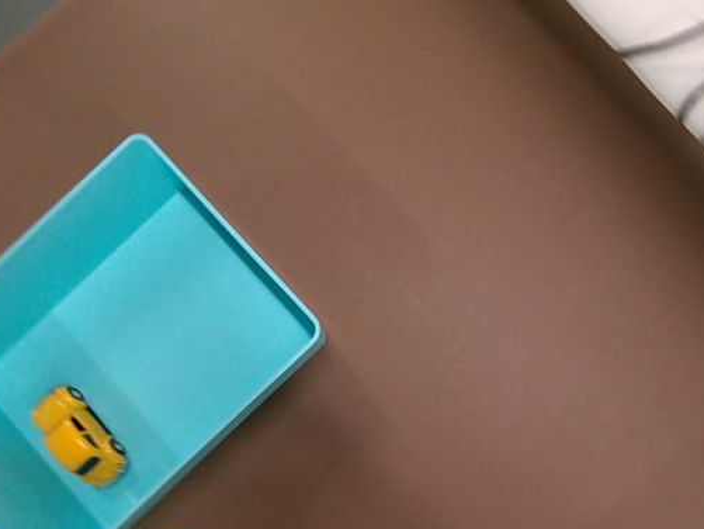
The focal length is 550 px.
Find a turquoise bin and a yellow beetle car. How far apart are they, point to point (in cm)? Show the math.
Turquoise bin: pixel (131, 298), depth ≈ 55.6 cm
Yellow beetle car: pixel (82, 443), depth ≈ 51.4 cm
Gap in the image plane ≈ 14.4 cm
Depth gap = 55.6 - 51.4 = 4.2 cm
Distance = sqrt(gap in the image plane^2 + depth gap^2) = sqrt(14.4^2 + 4.2^2) = 15.0 cm
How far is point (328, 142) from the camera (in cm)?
55.3
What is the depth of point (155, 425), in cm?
54.9
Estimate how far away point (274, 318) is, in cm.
55.1
